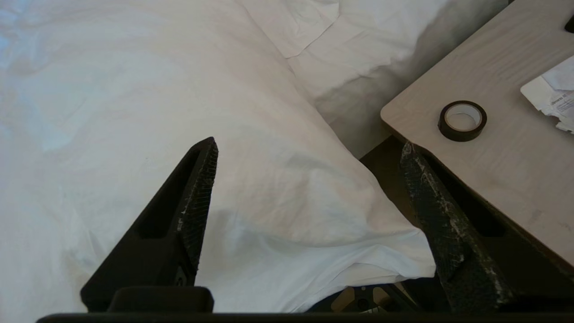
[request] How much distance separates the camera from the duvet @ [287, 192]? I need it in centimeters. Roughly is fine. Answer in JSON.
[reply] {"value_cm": 33}
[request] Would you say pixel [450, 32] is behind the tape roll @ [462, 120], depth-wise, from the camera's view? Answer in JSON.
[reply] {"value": true}
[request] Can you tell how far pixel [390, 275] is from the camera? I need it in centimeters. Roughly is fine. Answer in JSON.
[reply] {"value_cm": 32}
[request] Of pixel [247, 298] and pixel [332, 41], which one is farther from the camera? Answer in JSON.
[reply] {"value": "pixel [332, 41]"}
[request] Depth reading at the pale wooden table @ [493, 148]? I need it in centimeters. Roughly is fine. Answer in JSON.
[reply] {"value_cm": 38}
